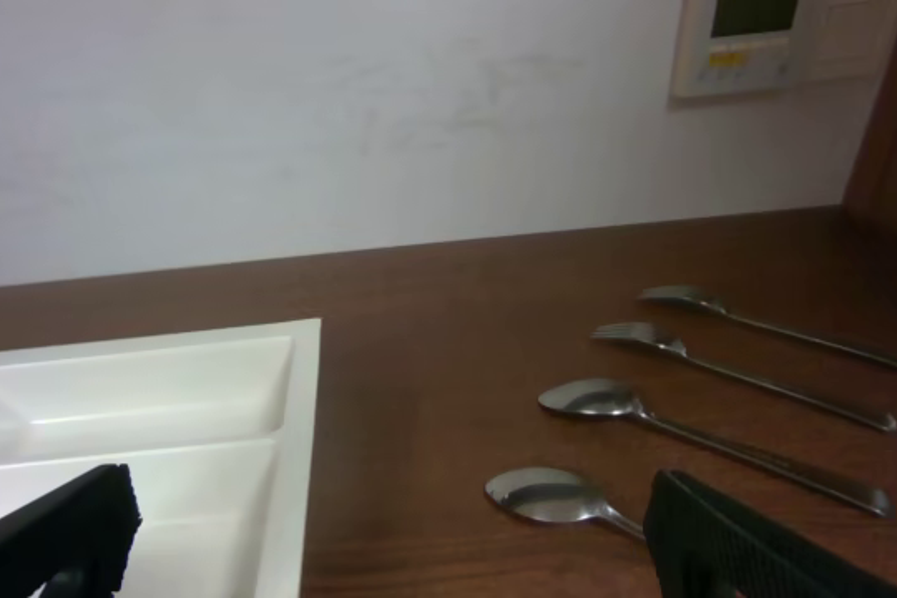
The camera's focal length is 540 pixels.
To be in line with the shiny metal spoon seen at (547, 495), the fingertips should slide 3.6 in right.
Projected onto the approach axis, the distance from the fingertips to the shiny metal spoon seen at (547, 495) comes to 6.3 in.
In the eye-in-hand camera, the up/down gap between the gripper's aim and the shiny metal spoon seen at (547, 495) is 6.3 in down.
